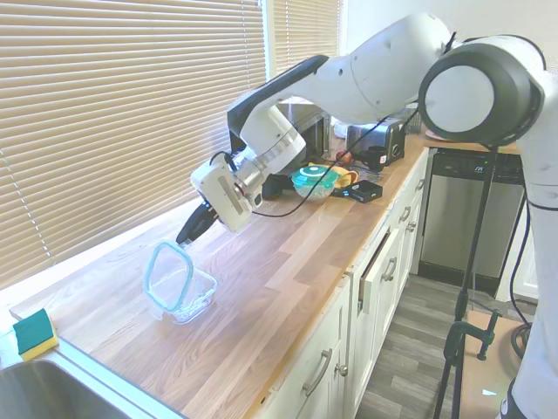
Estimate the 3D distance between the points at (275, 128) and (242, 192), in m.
0.16
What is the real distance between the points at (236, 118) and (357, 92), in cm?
25.6
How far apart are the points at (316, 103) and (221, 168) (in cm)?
24.3
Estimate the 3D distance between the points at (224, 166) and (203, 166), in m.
0.04
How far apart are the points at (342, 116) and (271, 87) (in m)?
0.14
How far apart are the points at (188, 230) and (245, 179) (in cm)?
16.2
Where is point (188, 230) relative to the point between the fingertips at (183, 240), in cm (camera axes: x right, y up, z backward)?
1.3, 2.1, 0.6
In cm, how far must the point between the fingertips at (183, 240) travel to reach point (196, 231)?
3.2
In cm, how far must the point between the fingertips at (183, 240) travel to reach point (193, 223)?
4.2
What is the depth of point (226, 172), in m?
0.71
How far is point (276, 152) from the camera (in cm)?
68.6
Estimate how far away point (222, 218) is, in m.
0.81
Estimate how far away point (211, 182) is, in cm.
69.4
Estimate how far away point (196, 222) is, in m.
0.73
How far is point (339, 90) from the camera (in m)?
0.52
